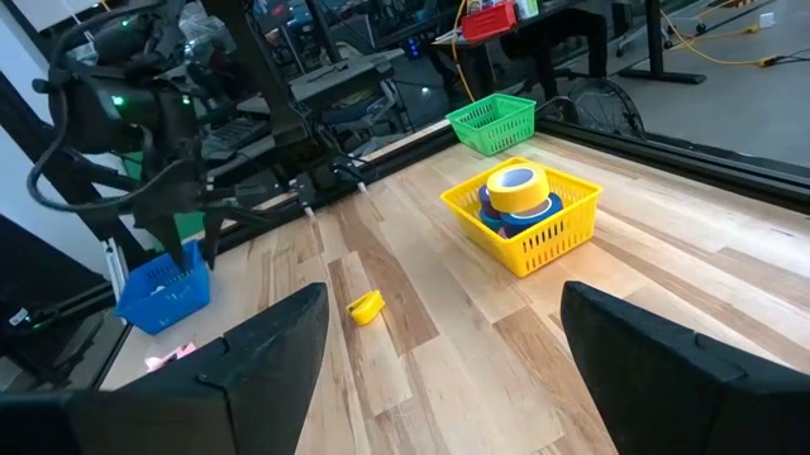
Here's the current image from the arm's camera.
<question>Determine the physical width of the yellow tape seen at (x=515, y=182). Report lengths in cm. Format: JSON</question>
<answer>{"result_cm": 5.6}</answer>
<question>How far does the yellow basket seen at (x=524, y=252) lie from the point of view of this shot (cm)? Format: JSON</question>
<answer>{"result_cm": 38.2}</answer>
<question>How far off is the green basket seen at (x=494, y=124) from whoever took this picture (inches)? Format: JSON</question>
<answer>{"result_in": 26.1}</answer>
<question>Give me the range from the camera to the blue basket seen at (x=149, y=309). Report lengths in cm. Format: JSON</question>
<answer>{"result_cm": 56.6}</answer>
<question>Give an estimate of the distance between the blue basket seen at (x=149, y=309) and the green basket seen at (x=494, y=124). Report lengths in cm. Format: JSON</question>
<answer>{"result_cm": 57.9}</answer>
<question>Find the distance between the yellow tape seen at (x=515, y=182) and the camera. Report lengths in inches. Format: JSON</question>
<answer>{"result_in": 16.9}</answer>
